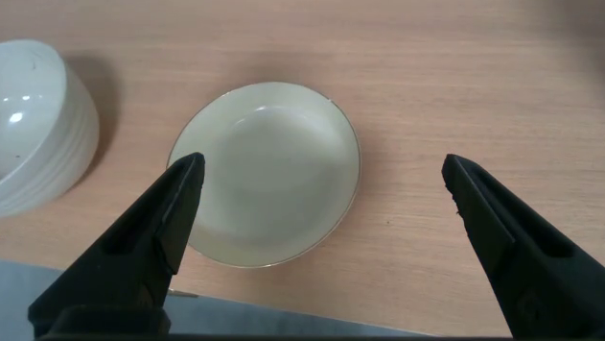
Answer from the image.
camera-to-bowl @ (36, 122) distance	32.0 centimetres
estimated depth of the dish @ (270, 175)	26.8 centimetres
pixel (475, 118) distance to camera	26.1 centimetres
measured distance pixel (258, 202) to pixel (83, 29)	33.2 centimetres
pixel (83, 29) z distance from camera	38.4 centimetres
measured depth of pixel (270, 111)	28.6 centimetres
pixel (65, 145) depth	24.8 centimetres
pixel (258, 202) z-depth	26.1 centimetres
